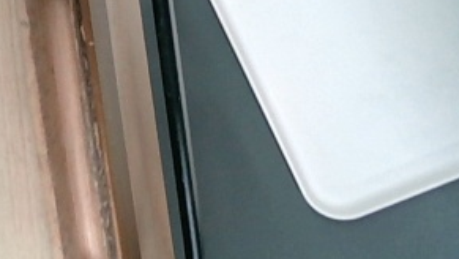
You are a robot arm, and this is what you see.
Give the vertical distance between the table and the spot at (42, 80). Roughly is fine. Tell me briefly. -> Measured up from the table, the spot at (42, 80) is at 30 centimeters.
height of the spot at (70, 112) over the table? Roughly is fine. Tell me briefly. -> The spot at (70, 112) is 30 centimeters above the table.
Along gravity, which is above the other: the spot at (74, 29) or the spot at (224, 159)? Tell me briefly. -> Of the spot at (74, 29) and the spot at (224, 159), the spot at (74, 29) is higher.
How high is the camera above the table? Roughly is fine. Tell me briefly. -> The camera is 50 centimeters above the table.
